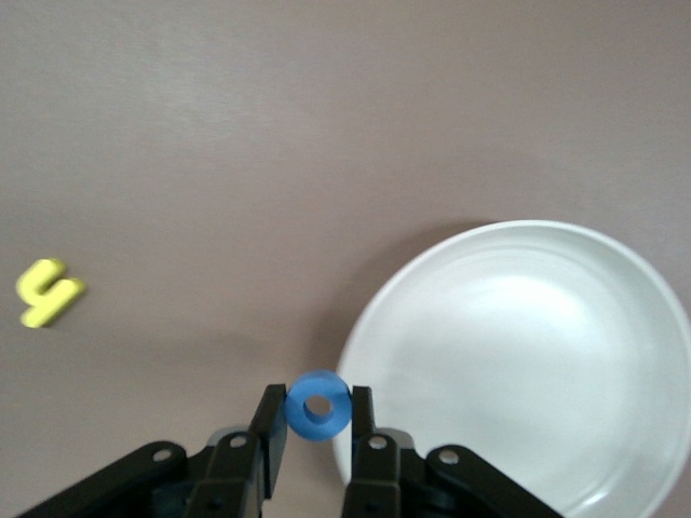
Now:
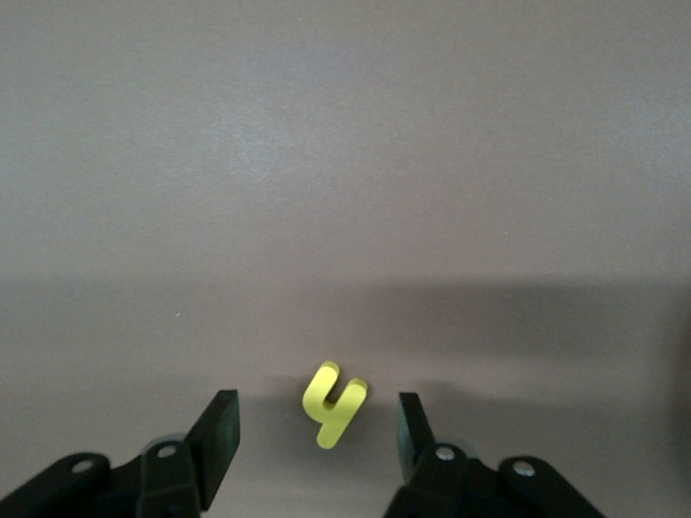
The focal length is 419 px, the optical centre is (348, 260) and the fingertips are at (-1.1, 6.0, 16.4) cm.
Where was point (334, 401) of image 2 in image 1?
[51, 292]
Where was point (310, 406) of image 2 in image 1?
[23, 289]
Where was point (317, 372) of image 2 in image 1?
[38, 263]
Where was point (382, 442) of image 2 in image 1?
[84, 335]
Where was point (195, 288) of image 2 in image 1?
out of view
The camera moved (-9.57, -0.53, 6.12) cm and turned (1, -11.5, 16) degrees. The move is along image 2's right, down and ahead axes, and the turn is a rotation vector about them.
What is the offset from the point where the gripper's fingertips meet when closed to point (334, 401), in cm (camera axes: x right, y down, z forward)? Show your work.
Same point in image 1: (51, 292)
Lens distortion: small
Corrected for the turn = (51, 292) rotated by (-1, 11.5, -16) degrees = (180, 357)
Shift in x = 180 − 334 = -154 px
Pixels from centre = 180 − 348 = -168 px
Depth = (focal length × move right − pixels from centre × move ahead) ÷ shift = (419 × (-9.57) − (-168) × 6.12) ÷ (-154) = (-4009.83 − (-1028.16)) ÷ (-154) = -2981.67 ÷ (-154) = 19.4 cm
Right of the camera = (x − centre x) × depth ÷ focal length = (334 − 348) × 19.4 ÷ 419 = -0.6 cm
Down from the camera = (y − centre y) × depth ÷ focal length = (401 − 260) × 19.4 ÷ 419 = 6.5 cm
Offset = (right, down, depth) − fingertips = (-0.6, 6.5, 19.4) − (-1.1, 6.0, 16.4) = (0.5, 0.5, 3.0) cm
Is that point where the fingertips would close? no
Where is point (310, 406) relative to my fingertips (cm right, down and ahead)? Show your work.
Same point in image 1: (23, 289)
Lens distortion: small
Corrected for the turn = (23, 289) rotated by (-1, 11.5, -16) degrees = (158, 360)
Shift in x = 158 − 310 = -152 px
Pixels from centre = 158 − 348 = -190 px
Depth = (focal length × move right − pixels from centre × move ahead) ÷ shift = (419 × (-9.57) − (-190) × 6.12) ÷ (-152) = (-4009.83 − (-1162.8)) ÷ (-152) = -2847.03 ÷ (-152) = 18.7 cm
Right of the camera = (x − centre x) × depth ÷ focal length = (310 − 348) × 18.7 ÷ 419 = -1.7 cm
Down from the camera = (y − centre y) × depth ÷ focal length = (406 − 260) × 18.7 ÷ 419 = 6.5 cm
Offset = (right, down, depth) − fingertips = (-1.7, 6.5, 18.7) − (-1.1, 6.0, 16.4) = (-0.6, 0.5, 2.3) cm
Is that point where the fingertips would close? no
